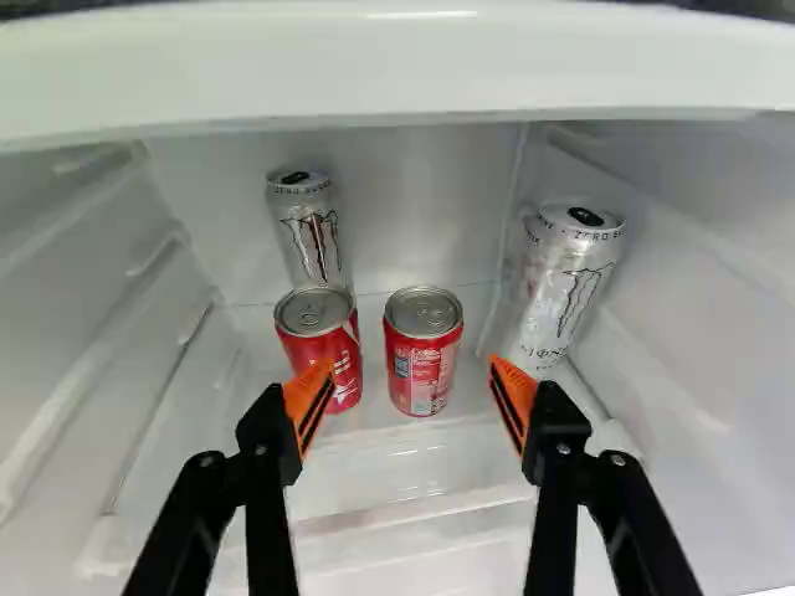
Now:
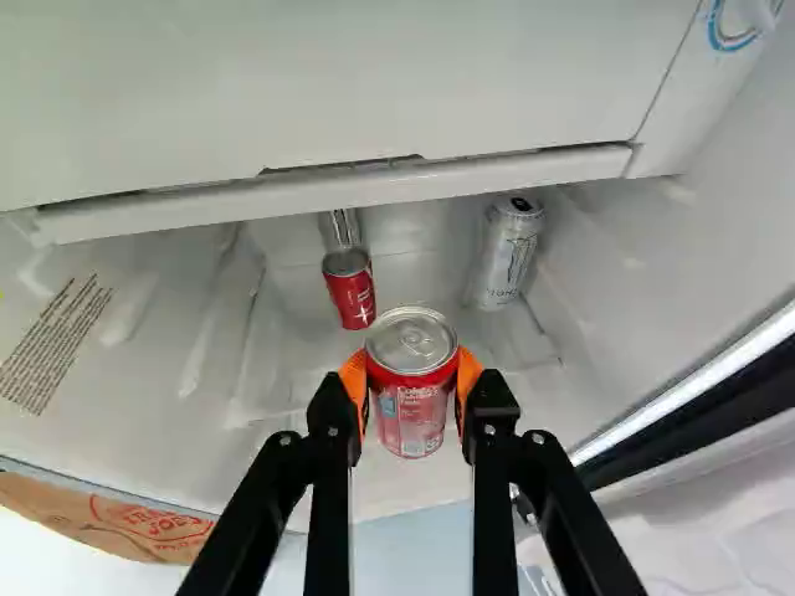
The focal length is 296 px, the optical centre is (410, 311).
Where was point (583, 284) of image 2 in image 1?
[700, 348]
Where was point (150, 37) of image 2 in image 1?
out of view
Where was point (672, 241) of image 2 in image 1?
out of view
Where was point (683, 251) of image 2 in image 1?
out of view
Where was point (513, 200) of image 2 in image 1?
[573, 210]
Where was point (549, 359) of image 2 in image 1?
hidden
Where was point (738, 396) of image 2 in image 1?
out of view
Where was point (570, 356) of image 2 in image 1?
[668, 464]
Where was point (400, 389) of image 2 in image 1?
moved
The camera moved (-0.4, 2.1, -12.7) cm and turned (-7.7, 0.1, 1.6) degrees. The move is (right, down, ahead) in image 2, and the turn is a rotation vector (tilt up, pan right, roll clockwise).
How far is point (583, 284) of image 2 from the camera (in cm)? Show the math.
In image 1: (700, 348)
Lens distortion: small
Without the rotation = (700, 348) rotated by (7.7, -0.1, -1.6) degrees = (698, 300)
Parallax in x = 698 - 583 = 115 px
Pixels from centre = 698 - 410 = 288 px
Depth = (focal length · move right - pixels from centre · move ahead) / parallax = (296 · (-0.4) - 288 · (-12.7)) / 115 = (-118.4 - (-3657.6)) / 115 = 3539.2 / 115 = 30.8 cm
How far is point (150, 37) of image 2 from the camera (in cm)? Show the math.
In image 1: out of view, so can't triangulate
Depth ≈ 9.3 cm
